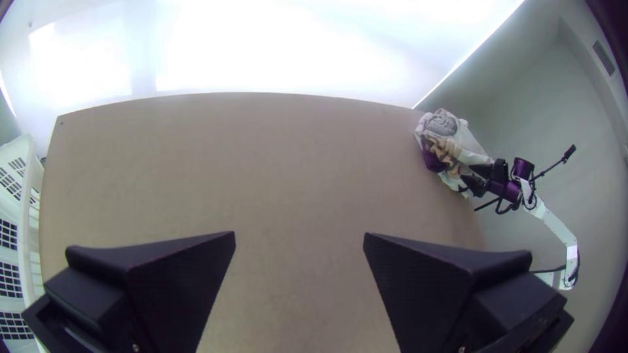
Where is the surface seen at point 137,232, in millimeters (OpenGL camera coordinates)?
(-242, -78, -271)

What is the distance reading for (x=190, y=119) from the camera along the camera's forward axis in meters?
0.391

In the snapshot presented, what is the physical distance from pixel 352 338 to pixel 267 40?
78.6 centimetres

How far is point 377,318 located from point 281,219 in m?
0.270

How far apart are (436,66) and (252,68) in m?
0.862

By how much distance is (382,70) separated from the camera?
0.824 m

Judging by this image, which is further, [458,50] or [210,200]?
[458,50]

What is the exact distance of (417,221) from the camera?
0.507 meters

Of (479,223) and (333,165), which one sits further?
(479,223)

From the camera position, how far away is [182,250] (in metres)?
0.064

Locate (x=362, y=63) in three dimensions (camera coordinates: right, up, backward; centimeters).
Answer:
(24.9, 46.0, -77.0)

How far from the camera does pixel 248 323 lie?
0.916 feet

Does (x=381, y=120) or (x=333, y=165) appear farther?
(x=381, y=120)

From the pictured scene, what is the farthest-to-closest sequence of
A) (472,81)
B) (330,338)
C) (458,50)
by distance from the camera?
(472,81), (458,50), (330,338)

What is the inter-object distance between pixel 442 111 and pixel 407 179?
34.9 cm

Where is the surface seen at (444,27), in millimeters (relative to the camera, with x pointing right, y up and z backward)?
(603, 635, -617)

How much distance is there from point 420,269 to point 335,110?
21.66 inches

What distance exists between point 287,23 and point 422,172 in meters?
0.606

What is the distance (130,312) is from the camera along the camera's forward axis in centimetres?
3.6

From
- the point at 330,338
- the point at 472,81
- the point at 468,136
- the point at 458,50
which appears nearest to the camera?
the point at 330,338

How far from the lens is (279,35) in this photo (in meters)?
0.587

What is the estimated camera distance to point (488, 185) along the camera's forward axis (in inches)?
20.02

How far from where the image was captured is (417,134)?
67.1 cm
